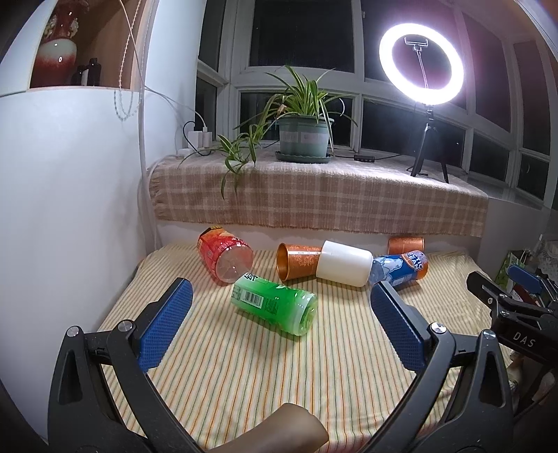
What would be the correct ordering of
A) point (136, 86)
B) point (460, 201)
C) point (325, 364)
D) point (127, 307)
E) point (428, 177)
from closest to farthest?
point (325, 364) → point (127, 307) → point (136, 86) → point (460, 201) → point (428, 177)

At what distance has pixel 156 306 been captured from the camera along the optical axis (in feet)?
0.255

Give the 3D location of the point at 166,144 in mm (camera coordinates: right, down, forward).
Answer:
(-316, -216, 516)

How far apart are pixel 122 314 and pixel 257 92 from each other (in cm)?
114.6

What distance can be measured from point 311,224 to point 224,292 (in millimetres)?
232

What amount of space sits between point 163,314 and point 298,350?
0.238 m

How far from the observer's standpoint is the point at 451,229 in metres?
0.447

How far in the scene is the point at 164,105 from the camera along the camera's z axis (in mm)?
461

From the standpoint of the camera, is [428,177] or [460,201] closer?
[460,201]

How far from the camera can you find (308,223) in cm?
46.6

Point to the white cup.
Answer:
[344, 263]

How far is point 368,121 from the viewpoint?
3.406 feet

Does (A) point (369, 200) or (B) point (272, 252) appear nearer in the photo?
(A) point (369, 200)

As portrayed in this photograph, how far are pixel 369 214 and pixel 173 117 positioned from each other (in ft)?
1.924

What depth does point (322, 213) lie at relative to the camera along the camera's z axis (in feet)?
1.493

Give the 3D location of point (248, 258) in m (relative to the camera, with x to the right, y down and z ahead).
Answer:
(-0.058, 0.068, 0.388)

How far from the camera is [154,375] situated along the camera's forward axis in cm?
18.9

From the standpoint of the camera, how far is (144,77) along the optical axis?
1.134 feet
